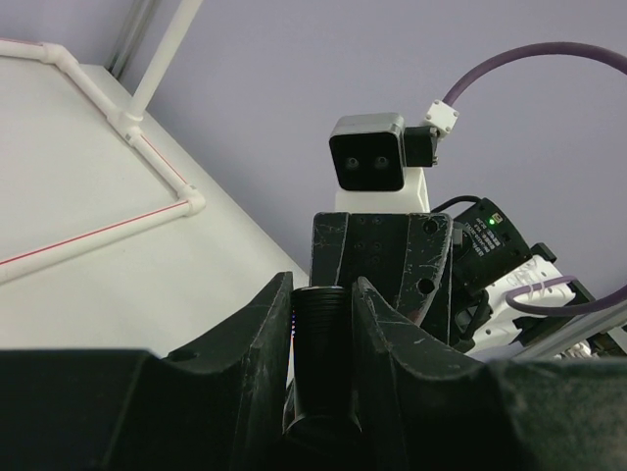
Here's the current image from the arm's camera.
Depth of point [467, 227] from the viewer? Approximately 0.277m.
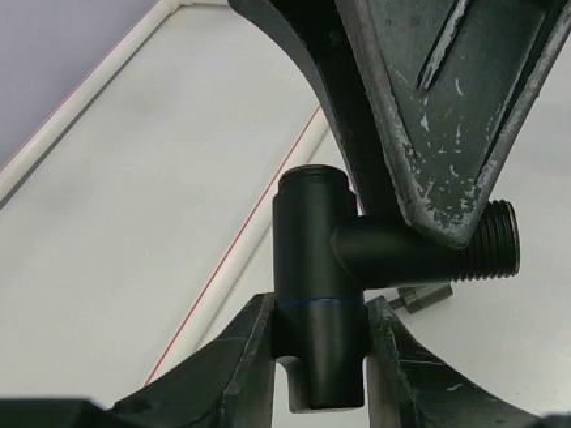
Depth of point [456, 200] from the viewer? Approximately 0.107m.
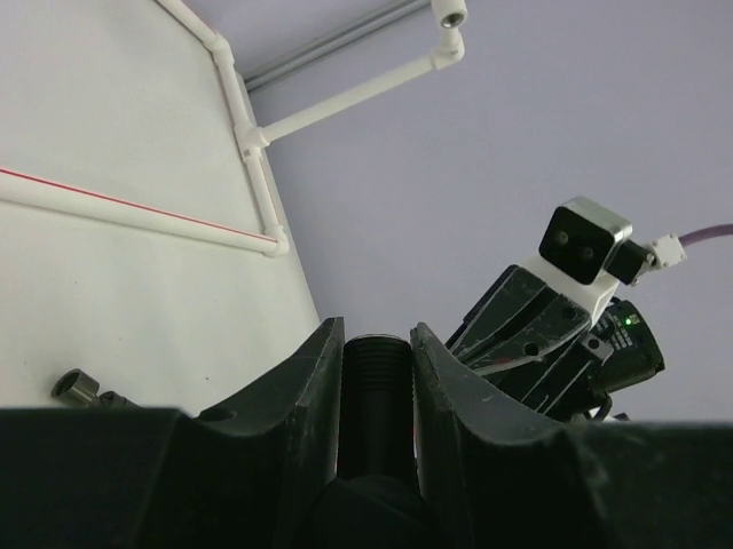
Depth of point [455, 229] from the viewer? Approximately 0.833m.
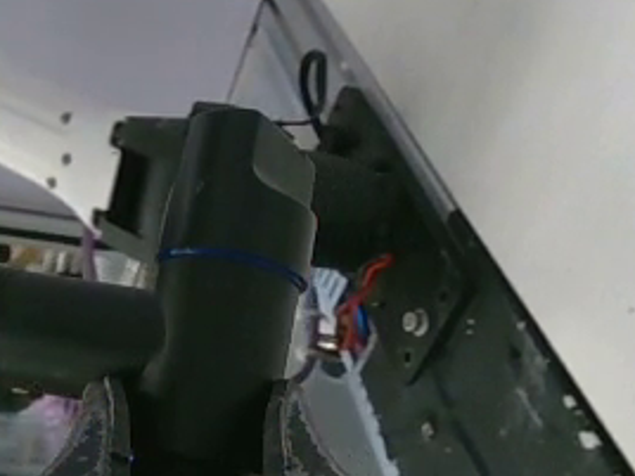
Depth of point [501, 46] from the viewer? Approximately 0.449m.
